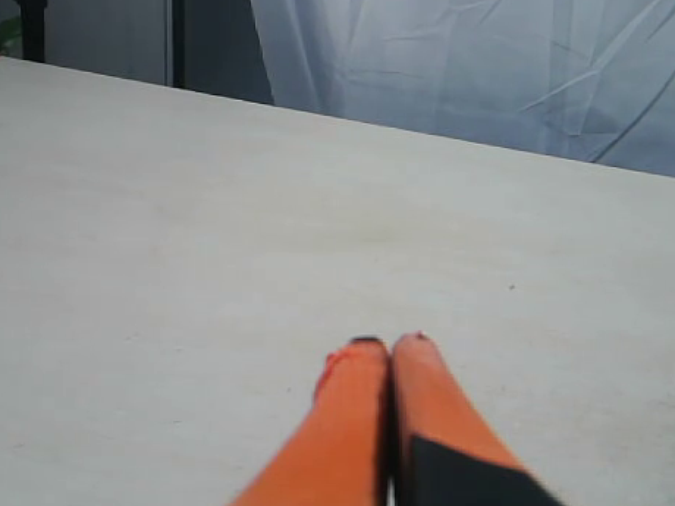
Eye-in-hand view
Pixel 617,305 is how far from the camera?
51.0 cm

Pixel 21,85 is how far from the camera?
69.7 cm

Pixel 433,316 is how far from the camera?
47.6 cm

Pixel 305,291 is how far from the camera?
48.1 cm

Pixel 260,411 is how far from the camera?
39.1 cm

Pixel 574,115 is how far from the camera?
75.7 cm

